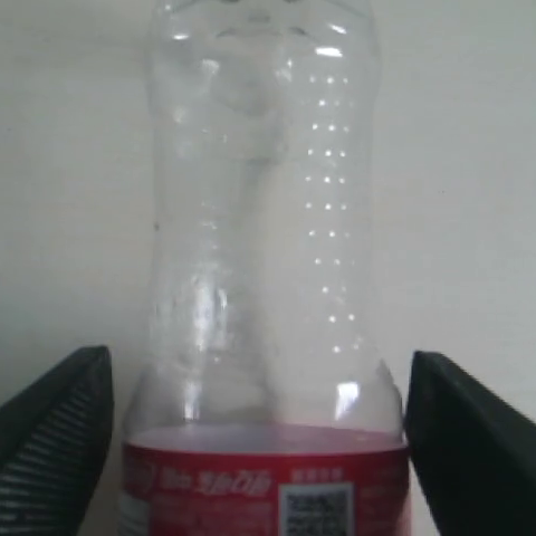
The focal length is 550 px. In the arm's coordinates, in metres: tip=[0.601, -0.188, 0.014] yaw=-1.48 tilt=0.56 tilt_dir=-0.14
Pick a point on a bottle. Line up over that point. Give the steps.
Bottle: pixel (264, 257)
Spot straight below the gripper: (248, 379)
Offset right in the image ≈ 0.004 m
Offset up in the image ≈ 0.036 m
Image right, in the arm's axes = (cos(yaw), sin(yaw)) = (cos(-1.48), sin(-1.48)) = (0.091, -0.996)
Image up, in the arm's axes = (-sin(yaw), cos(yaw)) = (0.996, 0.091)
Move = offset right × image right + offset up × image up = 0.004 × (0.091, -0.996) + 0.036 × (0.996, 0.091) = (0.036, -0.001) m
Target = tip + move = (0.601, -0.188) + (0.036, -0.001) = (0.637, -0.189) m
Length of the move = √(0.036² + (-0.001)²) = 0.036 m
Already lined up (within 0.02 m)? 0.036 ≥ 0.02, so no
